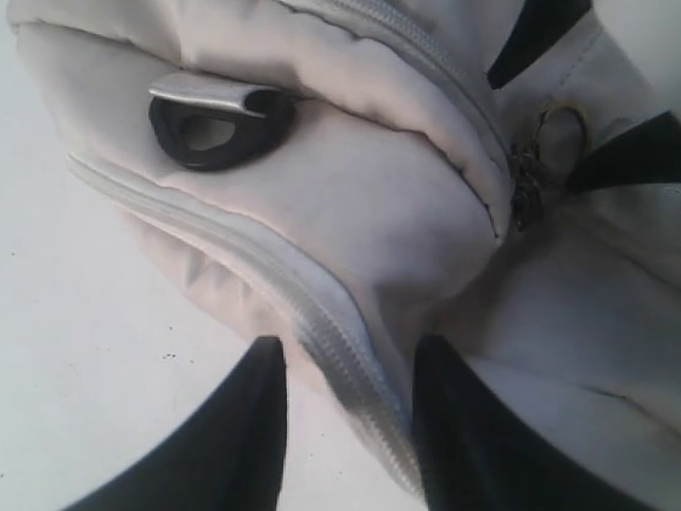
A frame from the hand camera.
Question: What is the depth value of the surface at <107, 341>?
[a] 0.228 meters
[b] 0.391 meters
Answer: [b]

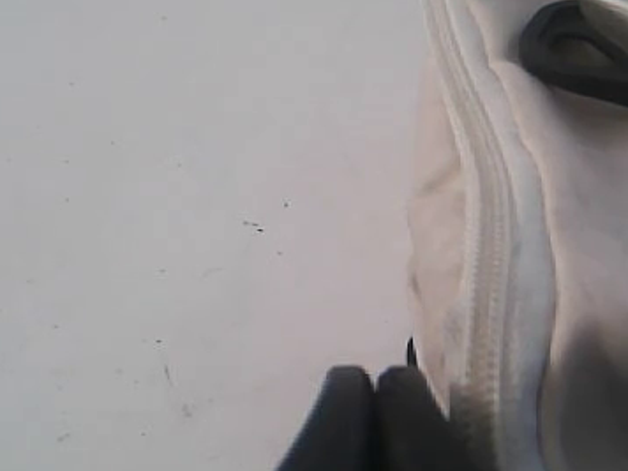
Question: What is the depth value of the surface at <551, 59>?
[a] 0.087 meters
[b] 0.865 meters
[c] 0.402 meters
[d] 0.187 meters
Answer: [d]

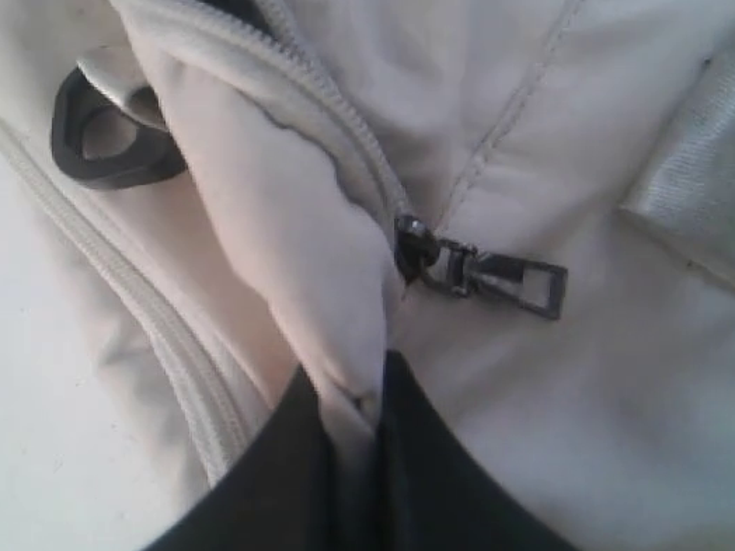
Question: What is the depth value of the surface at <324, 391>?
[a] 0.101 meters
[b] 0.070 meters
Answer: [a]

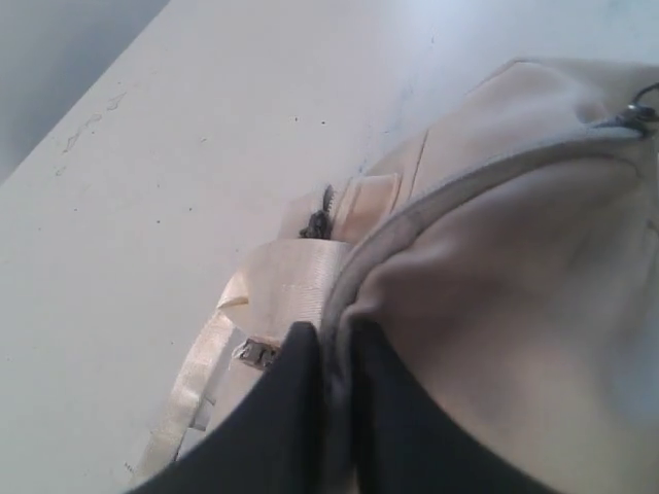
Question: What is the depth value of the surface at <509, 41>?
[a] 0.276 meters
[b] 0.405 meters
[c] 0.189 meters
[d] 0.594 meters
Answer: [b]

